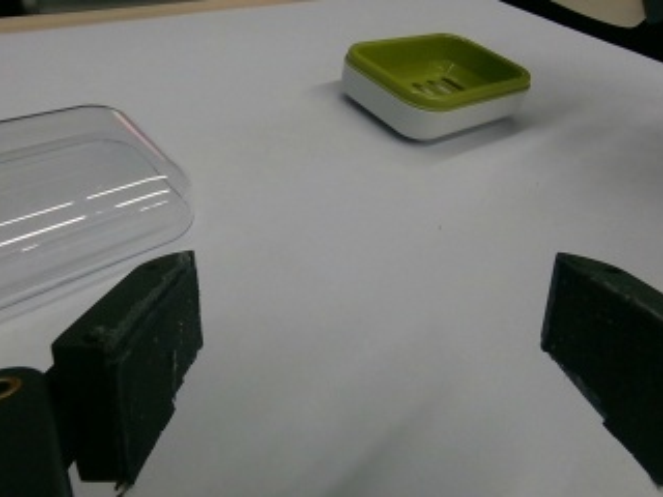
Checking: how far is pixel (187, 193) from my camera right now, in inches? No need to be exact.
9 inches, roughly.
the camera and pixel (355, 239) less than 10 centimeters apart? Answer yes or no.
No.
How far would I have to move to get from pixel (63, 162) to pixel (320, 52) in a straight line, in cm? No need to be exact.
24 centimeters
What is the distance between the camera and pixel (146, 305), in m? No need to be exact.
About 0.07 meters.
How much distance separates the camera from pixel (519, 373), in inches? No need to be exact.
I'd say 8 inches.
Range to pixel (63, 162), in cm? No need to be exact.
Roughly 24 centimeters from the viewpoint.
